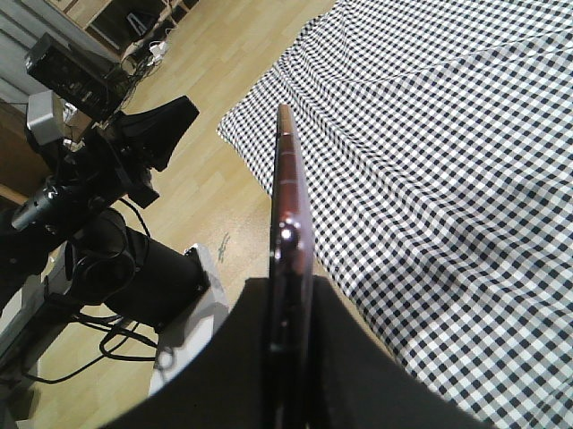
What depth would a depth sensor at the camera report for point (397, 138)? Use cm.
87.7 cm
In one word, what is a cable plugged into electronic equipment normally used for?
Connecting
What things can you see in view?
Checkered cloth, wooden surface, black equipment, cables, dark gripper part
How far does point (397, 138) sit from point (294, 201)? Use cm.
80.8 cm
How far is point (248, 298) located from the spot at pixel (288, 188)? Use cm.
2.9 cm
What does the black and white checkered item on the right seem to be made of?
Woven cloth or fabric
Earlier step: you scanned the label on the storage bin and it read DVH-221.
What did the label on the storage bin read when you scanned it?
The label on the storage bin read DVH-221.
